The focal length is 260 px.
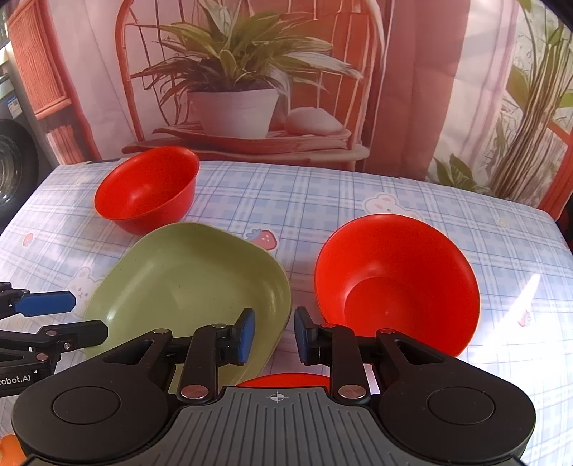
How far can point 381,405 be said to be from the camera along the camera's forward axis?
50 mm

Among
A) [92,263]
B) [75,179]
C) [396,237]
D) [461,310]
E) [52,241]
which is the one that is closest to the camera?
[461,310]

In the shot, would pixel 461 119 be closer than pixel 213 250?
No

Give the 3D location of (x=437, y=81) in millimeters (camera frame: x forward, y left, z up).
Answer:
(272, -232, 240)

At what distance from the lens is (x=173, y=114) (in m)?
0.393

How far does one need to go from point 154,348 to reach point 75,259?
25.4cm

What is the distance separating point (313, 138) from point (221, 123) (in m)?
0.151

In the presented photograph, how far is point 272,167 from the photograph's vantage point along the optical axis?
0.324 metres

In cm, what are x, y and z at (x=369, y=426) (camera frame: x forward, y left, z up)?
(4.4, -2.0, -3.6)

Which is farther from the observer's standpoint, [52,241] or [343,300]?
[52,241]

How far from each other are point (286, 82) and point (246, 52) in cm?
7.2

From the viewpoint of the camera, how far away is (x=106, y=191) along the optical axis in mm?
244

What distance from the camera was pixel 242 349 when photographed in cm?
9.3

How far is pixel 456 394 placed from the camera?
0.153 feet

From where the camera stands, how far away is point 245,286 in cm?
18.4

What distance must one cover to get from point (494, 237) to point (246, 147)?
0.386 m

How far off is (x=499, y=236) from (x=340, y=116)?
0.281 meters

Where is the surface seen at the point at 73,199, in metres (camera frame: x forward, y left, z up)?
(0.316, 0.303, 0.076)

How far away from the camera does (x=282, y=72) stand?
0.314m

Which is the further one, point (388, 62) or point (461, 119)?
point (461, 119)

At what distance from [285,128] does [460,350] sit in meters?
0.376

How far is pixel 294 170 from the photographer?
1.049ft

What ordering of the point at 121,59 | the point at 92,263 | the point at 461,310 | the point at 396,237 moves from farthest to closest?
the point at 121,59 > the point at 92,263 > the point at 396,237 > the point at 461,310
